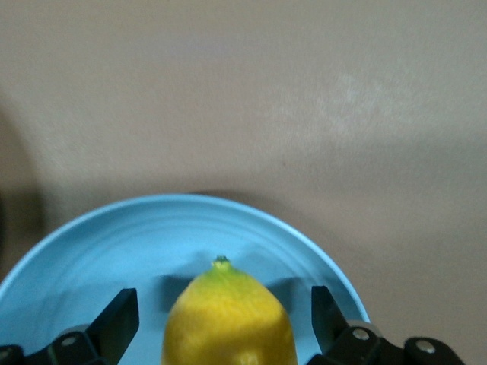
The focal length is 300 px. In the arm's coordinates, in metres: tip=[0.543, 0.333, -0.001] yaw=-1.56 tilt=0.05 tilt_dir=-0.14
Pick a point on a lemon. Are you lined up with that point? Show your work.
Lemon: at (229, 315)
Spot straight below the gripper: (225, 290)
Error right in the picture ≈ 0.004 m
Error up in the picture ≈ 0.010 m (as if seen from straight overhead; perspective puts the point's pixel below the landing spot)
Picture right, in the arm's axes = (cos(yaw), sin(yaw)) = (cos(-1.56), sin(-1.56)) = (0.011, -1.000)
Picture up, in the arm's axes = (-sin(yaw), cos(yaw)) = (1.000, 0.011)
Move = error right × picture right + error up × picture up = 0.004 × (0.011, -1.000) + 0.010 × (1.000, 0.011) = (0.010, -0.004) m
New position = tip + move = (0.543, 0.333) + (0.010, -0.004) = (0.553, 0.329) m
Length of the move = √(0.010² + (-0.004)²) = 0.011 m
Lined up (within 0.02 m)? 0.011 < 0.02, so yes
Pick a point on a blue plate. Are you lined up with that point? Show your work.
Blue plate: at (92, 259)
Spot straight below the gripper: (225, 290)
Error right in the picture ≈ -0.069 m
Error up in the picture ≈ 0.022 m
Picture right, in the arm's axes = (cos(yaw), sin(yaw)) = (cos(-1.56), sin(-1.56)) = (0.011, -1.000)
Picture up, in the arm's axes = (-sin(yaw), cos(yaw)) = (1.000, 0.011)
Move = error right × picture right + error up × picture up = -0.069 × (0.011, -1.000) + 0.022 × (1.000, 0.011) = (0.021, 0.069) m
New position = tip + move = (0.543, 0.333) + (0.021, 0.069) = (0.564, 0.402) m
Length of the move = √(0.021² + 0.069²) = 0.072 m
Lined up (within 0.02 m)? 0.072 ≥ 0.02, so no
